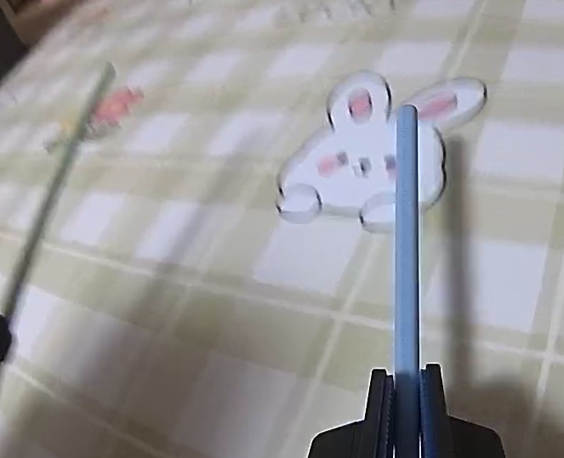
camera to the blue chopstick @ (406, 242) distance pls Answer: In camera coordinates, the blue chopstick @ (406, 242) has a depth of 15.2 centimetres.
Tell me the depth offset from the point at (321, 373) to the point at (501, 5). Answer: Along the optical axis, the point at (501, 5) is offset behind the point at (321, 373) by 10.5 centimetres.
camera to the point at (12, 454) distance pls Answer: The camera is separated from the point at (12, 454) by 18.5 centimetres.
